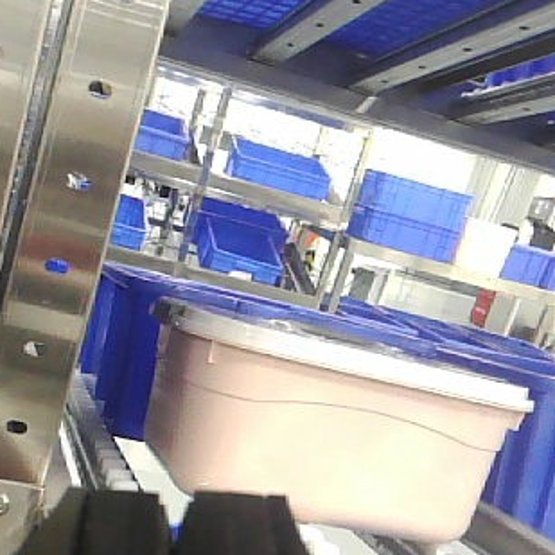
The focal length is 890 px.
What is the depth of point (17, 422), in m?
0.503
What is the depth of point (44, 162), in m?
0.461
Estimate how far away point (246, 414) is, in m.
0.647
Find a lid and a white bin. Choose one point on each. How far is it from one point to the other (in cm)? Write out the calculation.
Lid: at (304, 342), depth: about 63.1 cm
White bin: at (379, 440), depth: about 68.8 cm
Gap in the image plane: about 10.1 cm
Depth gap = 68.8 - 63.1 = 5.7 cm
Total distance = sqrt(gap in the image plane^2 + depth gap^2) = sqrt(10.1^2 + 5.7^2) = 11.6 cm
